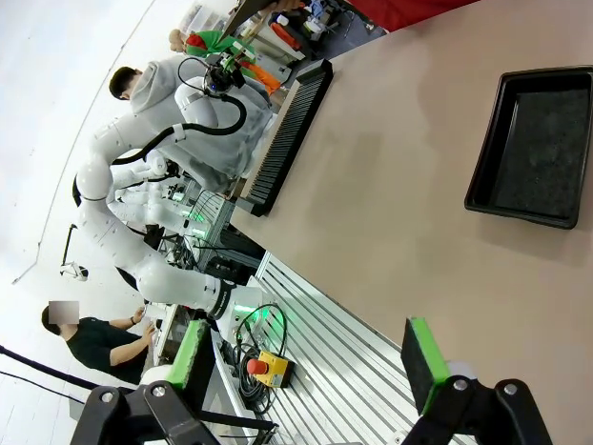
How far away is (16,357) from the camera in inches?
17.35

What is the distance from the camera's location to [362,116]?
2.242 ft

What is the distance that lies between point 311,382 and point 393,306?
40.6 centimetres

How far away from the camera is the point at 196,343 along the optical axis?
121mm

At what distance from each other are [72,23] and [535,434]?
19.074 ft

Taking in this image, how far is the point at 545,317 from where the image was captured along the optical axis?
24.5 centimetres

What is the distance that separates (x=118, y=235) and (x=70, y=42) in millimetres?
4877

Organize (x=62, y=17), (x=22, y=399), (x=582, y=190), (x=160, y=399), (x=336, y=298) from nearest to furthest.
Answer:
(x=160, y=399), (x=582, y=190), (x=336, y=298), (x=22, y=399), (x=62, y=17)

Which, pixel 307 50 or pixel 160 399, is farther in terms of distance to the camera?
pixel 307 50

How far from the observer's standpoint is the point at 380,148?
583mm

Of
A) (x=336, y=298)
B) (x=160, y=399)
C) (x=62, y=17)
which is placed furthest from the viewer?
(x=62, y=17)

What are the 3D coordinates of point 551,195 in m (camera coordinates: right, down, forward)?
(0.250, -0.028, 0.270)

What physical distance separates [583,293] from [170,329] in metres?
2.240

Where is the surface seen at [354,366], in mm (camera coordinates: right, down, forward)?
(116, 288, 641)

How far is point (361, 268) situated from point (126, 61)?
5164 mm

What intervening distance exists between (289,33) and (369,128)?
399.6 cm

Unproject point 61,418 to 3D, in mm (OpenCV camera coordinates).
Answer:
(-2172, 1798, 2243)

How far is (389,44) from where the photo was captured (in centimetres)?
70.0

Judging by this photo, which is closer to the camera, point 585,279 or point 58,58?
point 585,279

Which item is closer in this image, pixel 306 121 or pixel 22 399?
pixel 306 121

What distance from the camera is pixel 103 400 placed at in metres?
0.083

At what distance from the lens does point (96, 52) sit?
4.009m

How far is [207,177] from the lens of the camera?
5.392ft
